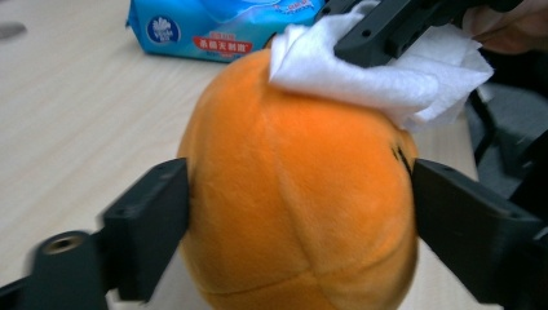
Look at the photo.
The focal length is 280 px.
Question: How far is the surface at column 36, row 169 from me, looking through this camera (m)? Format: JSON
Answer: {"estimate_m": 0.201}

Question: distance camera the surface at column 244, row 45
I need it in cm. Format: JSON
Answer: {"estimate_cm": 28.6}

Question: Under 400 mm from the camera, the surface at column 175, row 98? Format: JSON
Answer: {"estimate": true}

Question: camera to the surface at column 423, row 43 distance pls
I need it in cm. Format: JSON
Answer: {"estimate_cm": 11.9}

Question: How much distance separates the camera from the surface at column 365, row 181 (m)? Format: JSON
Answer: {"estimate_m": 0.089}

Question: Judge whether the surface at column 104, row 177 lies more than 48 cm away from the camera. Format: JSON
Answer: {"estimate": false}

